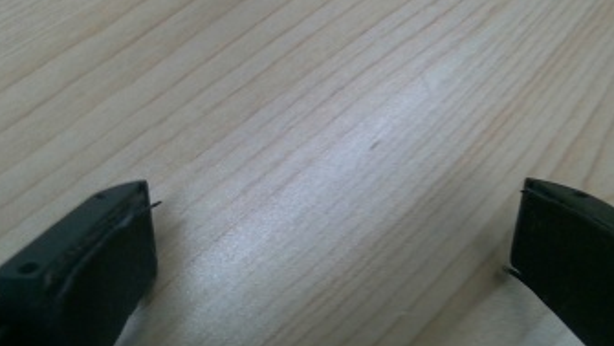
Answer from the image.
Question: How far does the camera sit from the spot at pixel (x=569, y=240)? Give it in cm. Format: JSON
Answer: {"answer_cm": 7.3}

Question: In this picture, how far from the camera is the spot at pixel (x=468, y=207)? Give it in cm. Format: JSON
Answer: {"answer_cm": 10.7}

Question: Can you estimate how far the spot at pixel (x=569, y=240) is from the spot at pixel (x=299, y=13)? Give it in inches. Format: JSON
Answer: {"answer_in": 3.7}

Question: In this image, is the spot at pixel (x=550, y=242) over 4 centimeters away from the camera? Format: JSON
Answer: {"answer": true}

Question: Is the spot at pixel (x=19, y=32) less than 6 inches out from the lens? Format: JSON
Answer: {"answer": true}

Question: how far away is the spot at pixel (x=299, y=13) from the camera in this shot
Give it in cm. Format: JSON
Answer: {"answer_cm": 12.4}

